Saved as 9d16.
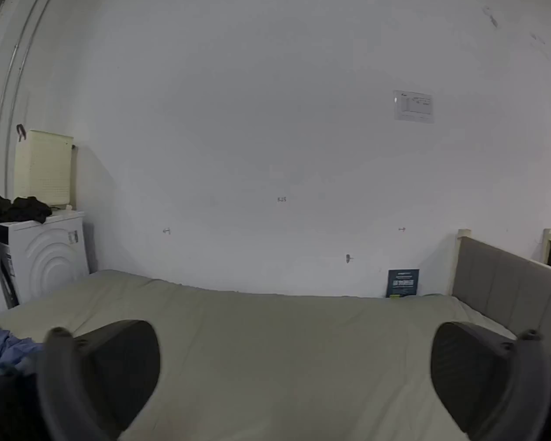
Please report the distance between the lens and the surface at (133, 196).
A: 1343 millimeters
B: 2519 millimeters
A
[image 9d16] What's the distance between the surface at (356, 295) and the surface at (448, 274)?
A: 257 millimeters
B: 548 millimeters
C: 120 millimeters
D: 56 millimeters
B
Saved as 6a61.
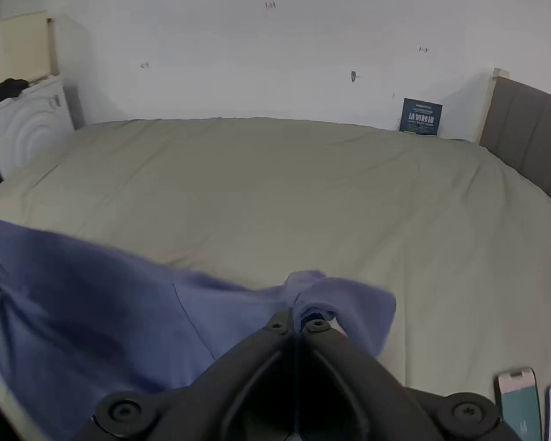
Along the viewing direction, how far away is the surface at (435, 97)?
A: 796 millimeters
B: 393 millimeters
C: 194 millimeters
A
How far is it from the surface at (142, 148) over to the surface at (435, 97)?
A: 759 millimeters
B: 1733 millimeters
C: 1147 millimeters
C
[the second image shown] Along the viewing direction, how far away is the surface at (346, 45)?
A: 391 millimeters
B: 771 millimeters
B
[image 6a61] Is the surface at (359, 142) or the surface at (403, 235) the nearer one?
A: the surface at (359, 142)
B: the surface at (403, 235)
B
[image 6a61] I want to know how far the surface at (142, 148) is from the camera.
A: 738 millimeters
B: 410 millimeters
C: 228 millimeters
A
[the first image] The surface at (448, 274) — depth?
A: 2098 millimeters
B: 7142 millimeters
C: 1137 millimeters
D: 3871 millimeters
C
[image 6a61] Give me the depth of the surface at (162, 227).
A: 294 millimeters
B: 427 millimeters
B
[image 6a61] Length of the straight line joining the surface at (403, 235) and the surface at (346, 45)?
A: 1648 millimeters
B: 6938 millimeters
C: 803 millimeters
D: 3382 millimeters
C
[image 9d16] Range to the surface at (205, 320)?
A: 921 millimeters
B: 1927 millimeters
A
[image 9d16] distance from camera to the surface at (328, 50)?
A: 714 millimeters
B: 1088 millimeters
B
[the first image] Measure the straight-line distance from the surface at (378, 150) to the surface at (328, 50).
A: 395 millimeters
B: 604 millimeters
B
